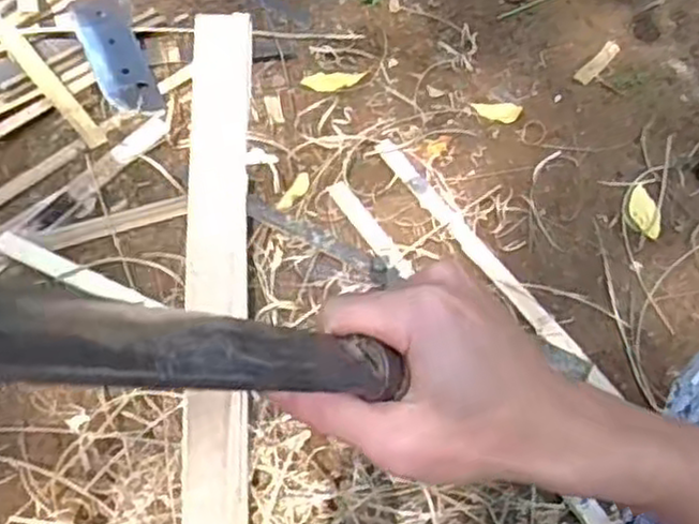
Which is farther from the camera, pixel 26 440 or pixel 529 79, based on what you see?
pixel 529 79

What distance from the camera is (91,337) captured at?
0.234 meters

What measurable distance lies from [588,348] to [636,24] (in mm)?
747

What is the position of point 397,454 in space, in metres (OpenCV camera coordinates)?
(0.020, 0.075, 0.313)

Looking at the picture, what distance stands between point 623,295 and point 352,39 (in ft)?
2.112

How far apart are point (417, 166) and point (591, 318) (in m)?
0.340

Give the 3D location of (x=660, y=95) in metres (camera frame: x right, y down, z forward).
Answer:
(0.523, -0.278, 1.228)

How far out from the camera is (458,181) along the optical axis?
44.23 inches

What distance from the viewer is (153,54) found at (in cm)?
115.9

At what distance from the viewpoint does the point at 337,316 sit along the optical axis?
0.329m

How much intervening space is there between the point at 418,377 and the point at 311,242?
0.693m

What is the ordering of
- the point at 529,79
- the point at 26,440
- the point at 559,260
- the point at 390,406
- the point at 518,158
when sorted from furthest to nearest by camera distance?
1. the point at 529,79
2. the point at 518,158
3. the point at 559,260
4. the point at 26,440
5. the point at 390,406

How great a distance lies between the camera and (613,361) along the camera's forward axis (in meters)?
0.935

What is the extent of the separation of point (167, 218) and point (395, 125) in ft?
1.205

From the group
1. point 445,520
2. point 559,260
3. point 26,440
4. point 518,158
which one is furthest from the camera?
point 518,158

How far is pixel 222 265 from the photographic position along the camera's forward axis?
12.35 inches

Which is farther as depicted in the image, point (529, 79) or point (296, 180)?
point (529, 79)

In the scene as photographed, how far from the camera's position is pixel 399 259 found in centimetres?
100.7

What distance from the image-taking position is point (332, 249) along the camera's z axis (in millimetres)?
992

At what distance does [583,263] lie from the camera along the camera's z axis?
102.1 cm

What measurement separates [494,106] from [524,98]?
0.055 meters

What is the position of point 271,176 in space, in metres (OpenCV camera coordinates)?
(-0.103, -0.120, 1.086)

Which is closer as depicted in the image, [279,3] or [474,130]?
[474,130]
